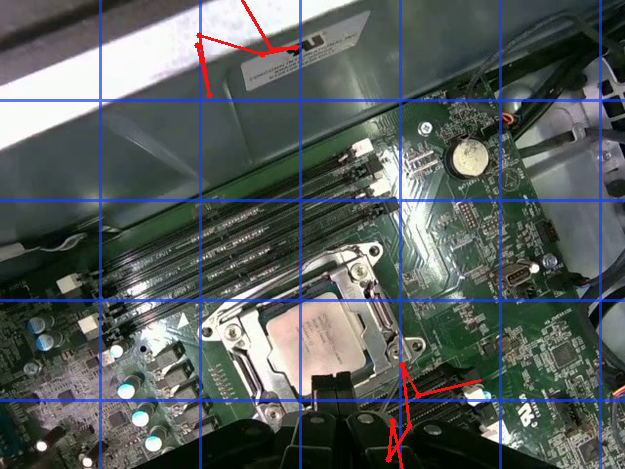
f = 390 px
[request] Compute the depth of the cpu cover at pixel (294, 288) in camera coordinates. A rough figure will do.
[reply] 192 mm
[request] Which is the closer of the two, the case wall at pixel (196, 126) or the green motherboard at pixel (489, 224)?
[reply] The case wall
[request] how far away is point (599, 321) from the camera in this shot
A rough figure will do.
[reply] 218 mm
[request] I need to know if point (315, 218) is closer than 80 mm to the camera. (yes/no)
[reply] No
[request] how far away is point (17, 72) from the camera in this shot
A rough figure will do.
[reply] 45 mm
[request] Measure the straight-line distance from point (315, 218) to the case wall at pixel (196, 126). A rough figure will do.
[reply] 100 mm
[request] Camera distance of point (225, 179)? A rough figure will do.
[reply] 185 mm
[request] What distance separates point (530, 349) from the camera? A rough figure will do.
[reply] 213 mm
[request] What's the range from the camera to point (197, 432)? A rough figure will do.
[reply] 190 mm
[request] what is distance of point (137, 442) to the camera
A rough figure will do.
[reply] 192 mm
